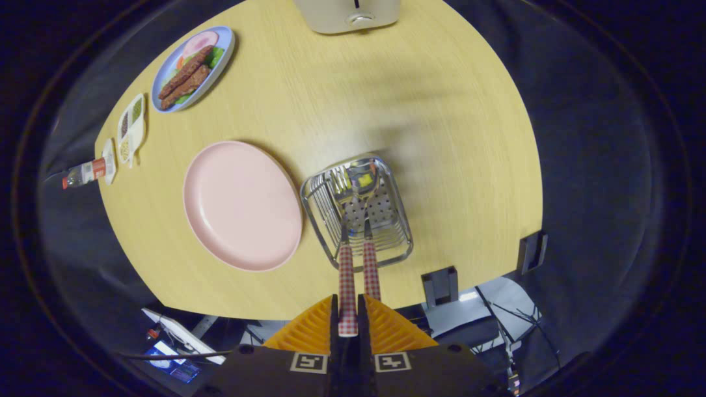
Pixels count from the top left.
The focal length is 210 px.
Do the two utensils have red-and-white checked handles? Yes, they do
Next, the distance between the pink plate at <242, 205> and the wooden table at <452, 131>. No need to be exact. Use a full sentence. The wooden table at <452, 131> lies at a distance from the pink plate at <242, 205> of about 308 millimetres.
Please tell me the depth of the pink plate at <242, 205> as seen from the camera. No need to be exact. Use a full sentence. The depth of the pink plate at <242, 205> is 274 millimetres.
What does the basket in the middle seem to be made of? Shiny metal wire
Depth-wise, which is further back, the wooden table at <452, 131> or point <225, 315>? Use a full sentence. Comparing the wooden table at <452, 131> with point <225, 315>, the object at greater depth is point <225, 315>.
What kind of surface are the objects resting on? A light wood-look tabletop
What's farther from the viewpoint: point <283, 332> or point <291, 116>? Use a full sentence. Ranking point <283, 332> and point <291, 116> by depth, the farther comes out as point <291, 116>.
